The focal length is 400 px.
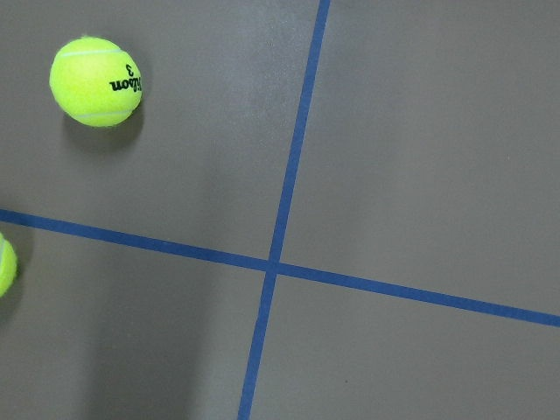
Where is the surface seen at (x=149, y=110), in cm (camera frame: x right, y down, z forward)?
(-11.8, -8.8, 36.4)

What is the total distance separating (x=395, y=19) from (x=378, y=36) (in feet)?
0.084

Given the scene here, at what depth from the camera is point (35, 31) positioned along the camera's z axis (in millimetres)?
365

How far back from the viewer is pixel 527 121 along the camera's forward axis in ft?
1.292

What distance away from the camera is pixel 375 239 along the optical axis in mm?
368

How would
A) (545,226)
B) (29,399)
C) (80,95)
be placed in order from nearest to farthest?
(80,95)
(29,399)
(545,226)

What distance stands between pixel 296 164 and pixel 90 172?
0.182m

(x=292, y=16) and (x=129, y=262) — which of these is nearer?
(x=129, y=262)

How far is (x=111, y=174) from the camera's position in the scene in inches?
13.97

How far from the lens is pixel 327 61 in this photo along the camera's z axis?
0.384m

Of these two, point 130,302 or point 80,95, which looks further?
point 130,302

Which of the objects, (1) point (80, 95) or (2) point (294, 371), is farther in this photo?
(2) point (294, 371)

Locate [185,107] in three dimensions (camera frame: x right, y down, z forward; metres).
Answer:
(-0.087, -0.092, 0.367)

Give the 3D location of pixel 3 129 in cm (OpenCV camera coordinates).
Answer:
(-24.3, -7.0, 35.2)

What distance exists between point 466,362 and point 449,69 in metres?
0.276

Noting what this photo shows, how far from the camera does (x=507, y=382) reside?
363 millimetres

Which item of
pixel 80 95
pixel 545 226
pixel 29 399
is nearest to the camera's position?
pixel 80 95

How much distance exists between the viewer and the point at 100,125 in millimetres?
330

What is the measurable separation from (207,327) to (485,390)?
253 mm

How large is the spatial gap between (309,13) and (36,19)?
0.827ft

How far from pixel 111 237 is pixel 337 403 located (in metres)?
0.242

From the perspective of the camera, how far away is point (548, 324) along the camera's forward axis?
37.2cm

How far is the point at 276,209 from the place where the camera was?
36.4 centimetres
